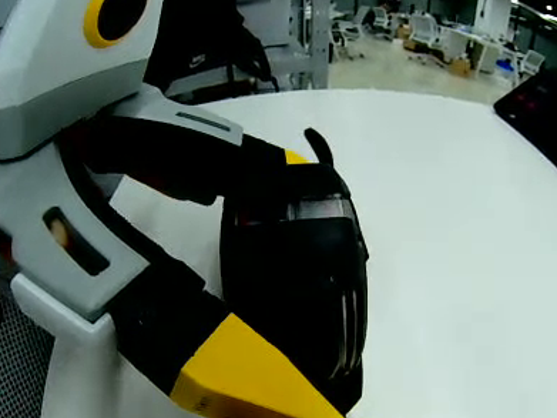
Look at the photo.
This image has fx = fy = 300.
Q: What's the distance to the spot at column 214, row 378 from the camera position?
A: About 0.06m
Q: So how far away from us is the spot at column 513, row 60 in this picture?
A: About 2.74m
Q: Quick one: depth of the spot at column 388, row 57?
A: About 3.23m
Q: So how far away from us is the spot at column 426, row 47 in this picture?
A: About 3.19m
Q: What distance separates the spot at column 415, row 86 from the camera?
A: About 2.47m
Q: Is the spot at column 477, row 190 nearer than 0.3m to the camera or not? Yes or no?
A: Yes
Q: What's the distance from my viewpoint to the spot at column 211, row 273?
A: About 0.19m
